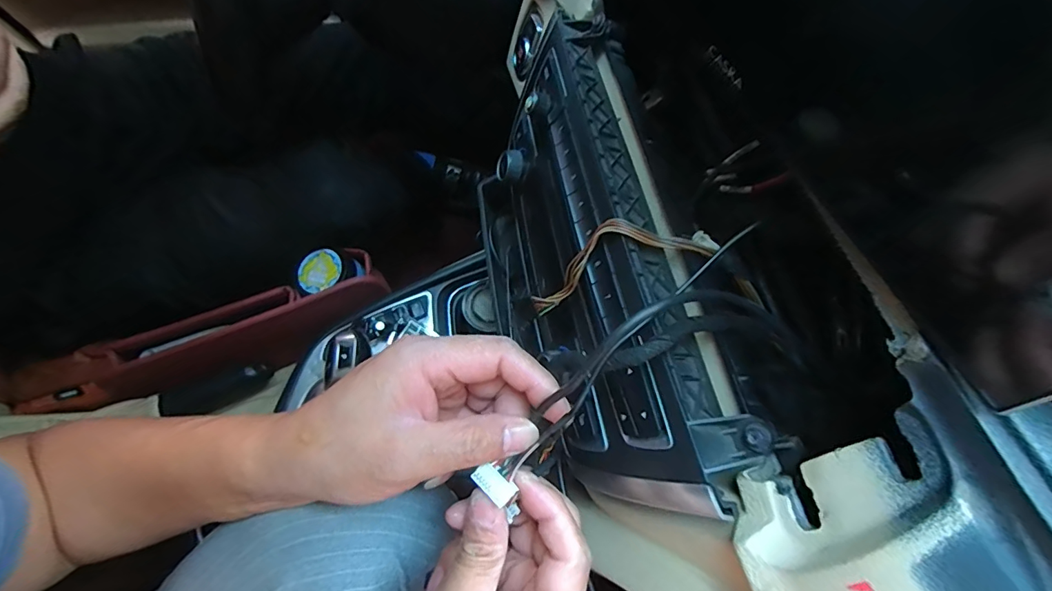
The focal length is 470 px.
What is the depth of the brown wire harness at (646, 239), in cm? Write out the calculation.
Edge pixels: (535, 311), (717, 248)
Actual span ≈ 10.8 cm
Span in the image = sqrt((717 - 535)^2 + (311 - 248)^2) = 193 px
Depth = focal length * actual span / span in the image = 470 * 10.8 / 193 = 26.3 cm
